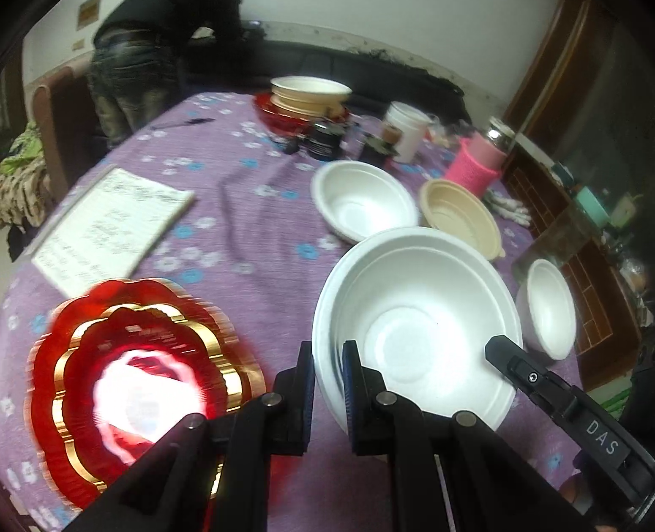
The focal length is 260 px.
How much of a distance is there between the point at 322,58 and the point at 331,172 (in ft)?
4.06

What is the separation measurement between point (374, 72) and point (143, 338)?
1.50m

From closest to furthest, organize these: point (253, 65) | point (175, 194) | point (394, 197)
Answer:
1. point (175, 194)
2. point (394, 197)
3. point (253, 65)

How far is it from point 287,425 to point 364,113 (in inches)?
57.85

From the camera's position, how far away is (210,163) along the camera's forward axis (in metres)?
0.34

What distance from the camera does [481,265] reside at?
6.02 inches

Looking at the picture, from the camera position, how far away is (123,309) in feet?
0.52

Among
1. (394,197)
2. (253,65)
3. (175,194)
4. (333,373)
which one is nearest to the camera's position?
(333,373)

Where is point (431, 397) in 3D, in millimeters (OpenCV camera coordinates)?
(67, 84, 143)

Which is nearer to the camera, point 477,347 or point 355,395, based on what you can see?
point 355,395

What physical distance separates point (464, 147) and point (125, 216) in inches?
20.17

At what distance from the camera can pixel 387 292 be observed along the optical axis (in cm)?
16.2

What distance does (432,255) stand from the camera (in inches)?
6.19

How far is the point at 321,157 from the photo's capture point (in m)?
0.40

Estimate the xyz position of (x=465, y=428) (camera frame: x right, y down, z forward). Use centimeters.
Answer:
(4.2, 4.8, 5.9)

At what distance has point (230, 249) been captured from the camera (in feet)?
0.84

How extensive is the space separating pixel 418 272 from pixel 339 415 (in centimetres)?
10.2

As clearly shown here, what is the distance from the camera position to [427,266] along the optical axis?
160 millimetres

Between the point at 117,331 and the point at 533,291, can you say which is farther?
the point at 533,291

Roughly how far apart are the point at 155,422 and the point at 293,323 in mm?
149

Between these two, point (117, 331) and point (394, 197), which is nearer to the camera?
point (117, 331)

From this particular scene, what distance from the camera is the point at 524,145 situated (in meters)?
0.94

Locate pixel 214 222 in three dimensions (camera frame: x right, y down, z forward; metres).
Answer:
(-0.127, -0.050, 0.273)
